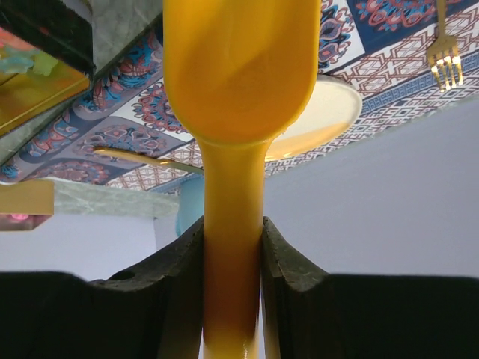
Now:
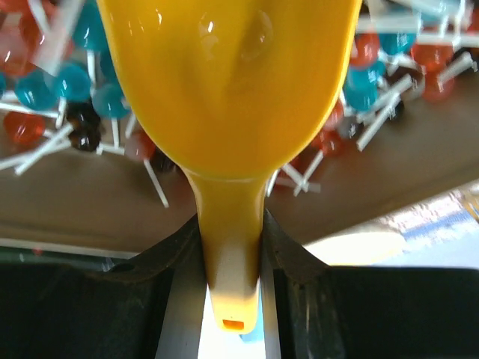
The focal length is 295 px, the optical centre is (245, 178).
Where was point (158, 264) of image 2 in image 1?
on the gripper
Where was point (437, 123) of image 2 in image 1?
out of view
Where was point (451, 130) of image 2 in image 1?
out of view
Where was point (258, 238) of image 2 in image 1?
on the gripper
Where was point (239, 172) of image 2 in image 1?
moved
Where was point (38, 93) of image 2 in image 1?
out of view
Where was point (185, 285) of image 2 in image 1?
on the gripper
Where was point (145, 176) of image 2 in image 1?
out of view
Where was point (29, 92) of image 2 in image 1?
out of view
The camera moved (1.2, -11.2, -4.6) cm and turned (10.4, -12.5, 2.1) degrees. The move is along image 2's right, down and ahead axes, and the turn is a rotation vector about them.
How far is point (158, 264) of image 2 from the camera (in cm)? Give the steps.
Match in image 1: it moves with the camera, so can't triangulate
Estimated depth: about 7.8 cm
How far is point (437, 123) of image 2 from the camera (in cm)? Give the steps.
Match in image 1: out of view, so can't triangulate
Estimated depth: about 14.3 cm
